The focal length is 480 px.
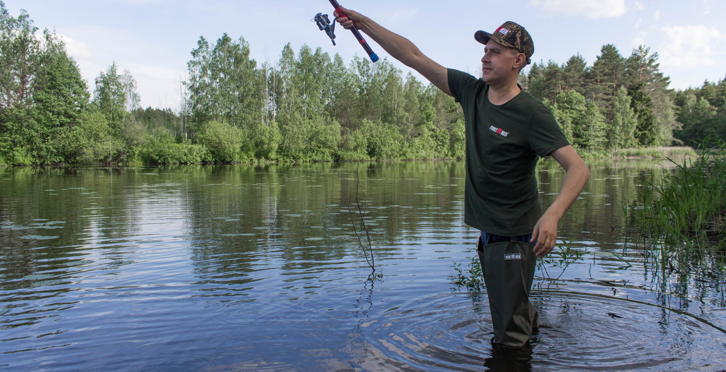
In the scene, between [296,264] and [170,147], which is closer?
[296,264]

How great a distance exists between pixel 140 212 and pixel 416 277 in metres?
9.72

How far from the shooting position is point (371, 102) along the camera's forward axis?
71.8m

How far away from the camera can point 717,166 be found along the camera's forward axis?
21.9ft

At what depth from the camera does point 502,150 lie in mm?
2961

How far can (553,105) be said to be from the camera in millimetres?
71812

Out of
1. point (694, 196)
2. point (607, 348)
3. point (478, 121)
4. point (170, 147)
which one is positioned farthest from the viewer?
point (170, 147)

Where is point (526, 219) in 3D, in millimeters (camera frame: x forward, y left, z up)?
(3059, -1043, -213)

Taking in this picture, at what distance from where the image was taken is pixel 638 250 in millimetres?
7715

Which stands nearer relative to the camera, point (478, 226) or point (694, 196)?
point (478, 226)

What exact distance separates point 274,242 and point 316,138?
2131 inches

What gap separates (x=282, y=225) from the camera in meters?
10.8

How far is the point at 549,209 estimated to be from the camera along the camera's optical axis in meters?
2.70

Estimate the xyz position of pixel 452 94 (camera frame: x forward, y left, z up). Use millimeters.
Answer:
(3391, -634, 645)

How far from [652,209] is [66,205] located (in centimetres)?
1506

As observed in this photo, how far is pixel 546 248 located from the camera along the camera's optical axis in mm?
2703

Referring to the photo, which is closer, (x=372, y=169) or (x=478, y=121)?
(x=478, y=121)

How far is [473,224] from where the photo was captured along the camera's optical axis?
3.25 metres

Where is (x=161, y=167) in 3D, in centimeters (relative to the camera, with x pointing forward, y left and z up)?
(4794, 2006, 186)

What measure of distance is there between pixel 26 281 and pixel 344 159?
59.2 m

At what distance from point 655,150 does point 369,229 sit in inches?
2701

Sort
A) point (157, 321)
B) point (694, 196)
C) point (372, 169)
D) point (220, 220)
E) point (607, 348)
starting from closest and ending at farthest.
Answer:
point (607, 348)
point (157, 321)
point (694, 196)
point (220, 220)
point (372, 169)

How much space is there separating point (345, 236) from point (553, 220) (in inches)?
273
